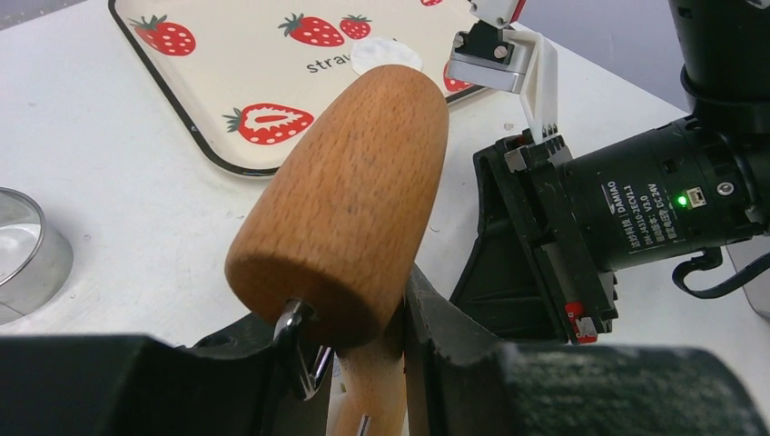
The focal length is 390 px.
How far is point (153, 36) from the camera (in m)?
0.345
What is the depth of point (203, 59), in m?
0.341
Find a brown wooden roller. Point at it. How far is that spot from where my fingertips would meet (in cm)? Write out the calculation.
Where the fingertips would meet: at (369, 267), depth ≈ 14.9 cm
Brown wooden roller: at (324, 247), depth ≈ 6.7 cm
Ahead = object depth - fingertip depth = 6.7 - 14.9 = -8.2 cm
Right of the fingertips ≈ -0.5 cm
Down from the fingertips ≈ -1.3 cm
Total distance = √(ahead² + right² + down²) = √((-8.2)² + (-0.5)² + (-1.3)²) = 8.3 cm
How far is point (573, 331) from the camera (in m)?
0.176
